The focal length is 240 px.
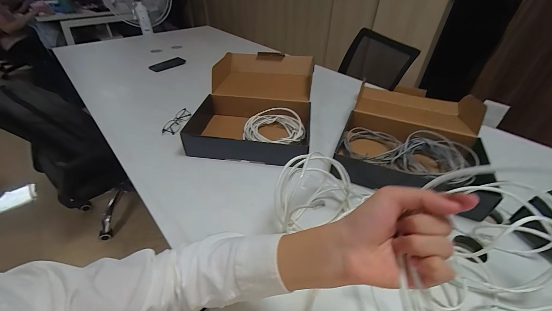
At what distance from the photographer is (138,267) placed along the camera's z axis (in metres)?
0.297

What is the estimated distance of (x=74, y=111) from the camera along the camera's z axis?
102.5cm

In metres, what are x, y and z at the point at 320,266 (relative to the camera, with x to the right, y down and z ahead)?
(0.043, 0.108, 0.235)

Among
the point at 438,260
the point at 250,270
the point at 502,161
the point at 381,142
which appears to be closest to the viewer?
the point at 438,260

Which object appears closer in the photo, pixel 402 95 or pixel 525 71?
pixel 402 95

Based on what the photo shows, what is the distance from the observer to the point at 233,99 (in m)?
0.808

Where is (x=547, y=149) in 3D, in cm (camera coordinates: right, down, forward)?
(83.6, -1.7, 74.1)

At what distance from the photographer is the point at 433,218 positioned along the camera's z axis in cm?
20.8

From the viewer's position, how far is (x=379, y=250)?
22.0cm

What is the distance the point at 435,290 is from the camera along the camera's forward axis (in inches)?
16.10

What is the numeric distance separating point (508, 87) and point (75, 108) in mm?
2202

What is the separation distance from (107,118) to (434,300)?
68.60 inches

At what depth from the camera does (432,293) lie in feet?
1.336

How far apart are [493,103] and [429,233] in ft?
5.648

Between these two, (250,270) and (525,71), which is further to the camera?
(525,71)

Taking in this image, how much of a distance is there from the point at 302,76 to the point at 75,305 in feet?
3.033

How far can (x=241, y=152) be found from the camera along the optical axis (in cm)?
64.4

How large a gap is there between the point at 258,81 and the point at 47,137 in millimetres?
843

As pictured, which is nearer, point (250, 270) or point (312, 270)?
point (312, 270)

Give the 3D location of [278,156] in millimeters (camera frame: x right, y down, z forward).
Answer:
(7, 2, 635)

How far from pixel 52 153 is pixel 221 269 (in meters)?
1.037

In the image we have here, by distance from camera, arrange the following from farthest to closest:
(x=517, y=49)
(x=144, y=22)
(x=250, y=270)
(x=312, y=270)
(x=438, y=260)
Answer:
(x=144, y=22) → (x=517, y=49) → (x=250, y=270) → (x=312, y=270) → (x=438, y=260)

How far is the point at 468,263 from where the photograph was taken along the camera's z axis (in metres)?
0.452
